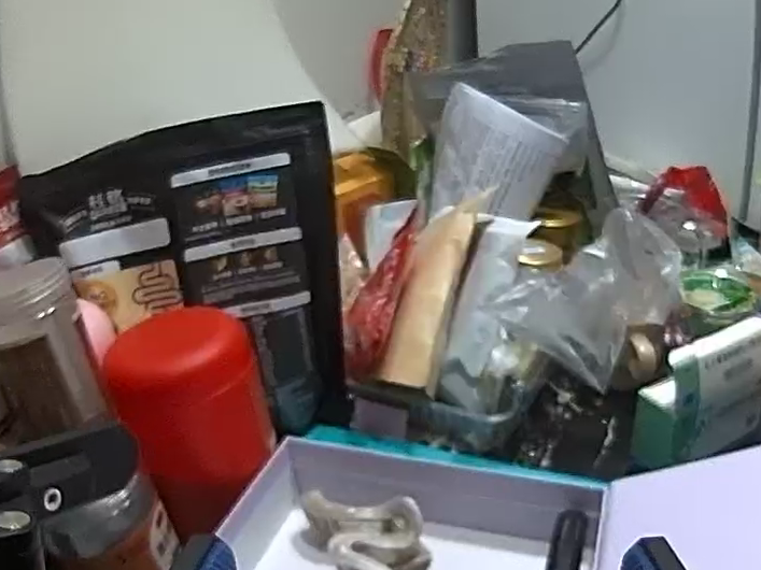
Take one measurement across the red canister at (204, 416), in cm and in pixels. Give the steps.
True size ≈ 12.9 cm
Edge pixels: (153, 316), (242, 490)
Apparent size = √((242 − 153)² + (490 − 316)²) = 195 px
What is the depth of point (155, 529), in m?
0.375
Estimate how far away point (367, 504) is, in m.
0.462
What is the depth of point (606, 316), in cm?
48.8
